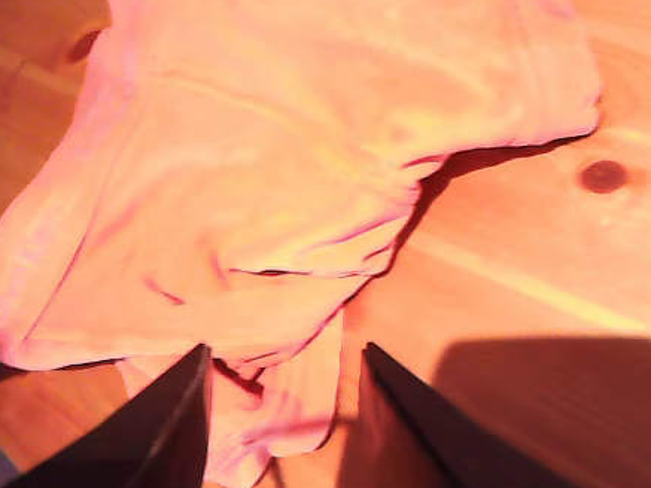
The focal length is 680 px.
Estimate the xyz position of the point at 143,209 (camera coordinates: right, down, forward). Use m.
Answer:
(-0.084, -0.016, 0.309)

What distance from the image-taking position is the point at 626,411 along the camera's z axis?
0.693 ft

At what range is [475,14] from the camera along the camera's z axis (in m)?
0.27

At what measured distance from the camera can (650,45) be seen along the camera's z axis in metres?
0.24

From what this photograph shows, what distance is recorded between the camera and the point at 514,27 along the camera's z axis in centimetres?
26.2

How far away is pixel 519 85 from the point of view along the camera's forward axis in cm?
25.2

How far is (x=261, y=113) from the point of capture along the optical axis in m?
0.30

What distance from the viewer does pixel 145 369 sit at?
0.28m

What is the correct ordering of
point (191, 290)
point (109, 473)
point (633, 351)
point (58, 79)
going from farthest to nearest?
point (58, 79)
point (191, 290)
point (633, 351)
point (109, 473)

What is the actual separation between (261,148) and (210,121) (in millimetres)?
34

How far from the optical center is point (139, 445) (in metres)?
0.09

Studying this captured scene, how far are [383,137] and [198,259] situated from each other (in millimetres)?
93

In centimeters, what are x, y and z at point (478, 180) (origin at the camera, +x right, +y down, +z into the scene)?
(5.6, -2.3, 25.2)

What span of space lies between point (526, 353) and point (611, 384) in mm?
26

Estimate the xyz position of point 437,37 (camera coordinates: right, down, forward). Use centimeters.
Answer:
(4.4, -8.3, 27.3)

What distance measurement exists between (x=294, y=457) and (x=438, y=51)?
167mm

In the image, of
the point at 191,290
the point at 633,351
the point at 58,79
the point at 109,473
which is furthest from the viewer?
the point at 58,79

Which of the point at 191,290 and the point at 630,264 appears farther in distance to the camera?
the point at 191,290

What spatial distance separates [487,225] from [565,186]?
28 mm

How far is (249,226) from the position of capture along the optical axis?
0.919 ft

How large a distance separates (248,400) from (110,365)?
3.33 inches

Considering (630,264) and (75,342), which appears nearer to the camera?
(630,264)

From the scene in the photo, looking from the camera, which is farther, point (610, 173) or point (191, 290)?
point (191, 290)
